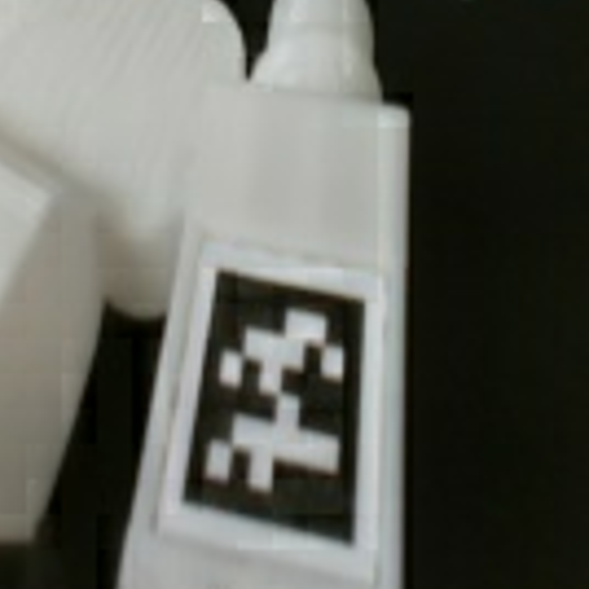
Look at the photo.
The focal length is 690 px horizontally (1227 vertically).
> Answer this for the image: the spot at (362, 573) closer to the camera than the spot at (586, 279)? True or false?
true
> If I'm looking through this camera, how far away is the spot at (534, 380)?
Estimated at 123 millimetres.
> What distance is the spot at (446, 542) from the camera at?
About 112 millimetres.
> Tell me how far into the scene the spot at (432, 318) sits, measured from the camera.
Roughly 128 millimetres from the viewpoint.
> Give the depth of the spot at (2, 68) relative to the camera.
Depth: 116 millimetres.
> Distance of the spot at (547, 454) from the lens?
Approximately 118 millimetres.
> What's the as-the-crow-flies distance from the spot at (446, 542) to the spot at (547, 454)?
I'd say 20 millimetres.
